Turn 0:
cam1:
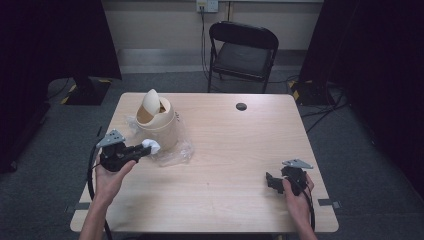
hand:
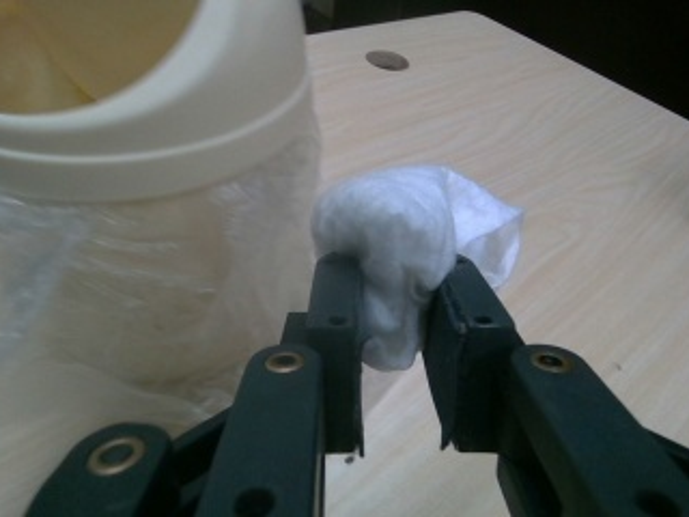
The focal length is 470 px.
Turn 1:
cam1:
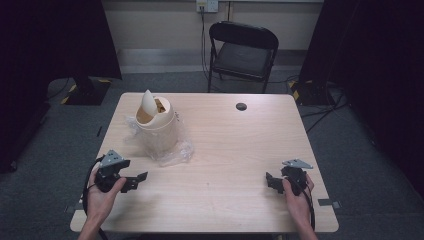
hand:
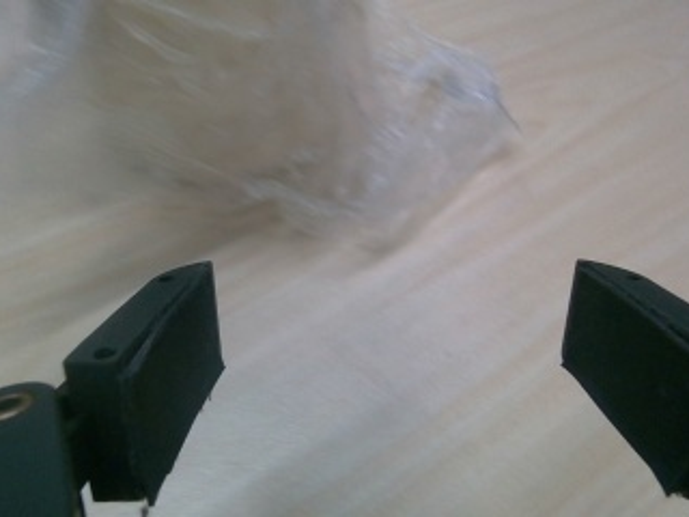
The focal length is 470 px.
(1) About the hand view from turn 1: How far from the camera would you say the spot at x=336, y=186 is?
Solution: Approximately 0.202 m.
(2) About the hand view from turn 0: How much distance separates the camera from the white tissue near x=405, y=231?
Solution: Close to 0.092 m.
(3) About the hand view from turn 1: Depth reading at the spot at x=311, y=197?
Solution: 0.199 m or so.
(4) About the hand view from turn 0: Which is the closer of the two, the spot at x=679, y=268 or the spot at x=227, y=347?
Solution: That's the spot at x=227, y=347.
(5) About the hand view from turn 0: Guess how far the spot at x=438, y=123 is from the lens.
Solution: Somewhere near 0.438 m.
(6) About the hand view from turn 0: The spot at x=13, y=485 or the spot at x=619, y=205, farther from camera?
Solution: The spot at x=619, y=205, I'd say.
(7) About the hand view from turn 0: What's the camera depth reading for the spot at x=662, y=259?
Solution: 0.349 m from the camera.
